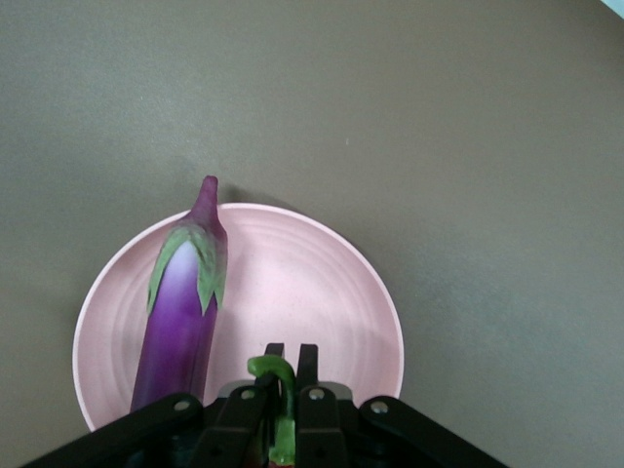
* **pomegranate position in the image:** Not in the image
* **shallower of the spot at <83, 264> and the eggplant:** The eggplant
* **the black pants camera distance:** Not in the image
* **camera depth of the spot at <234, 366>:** 250mm
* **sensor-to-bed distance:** No bed in this image
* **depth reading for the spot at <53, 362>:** 247mm
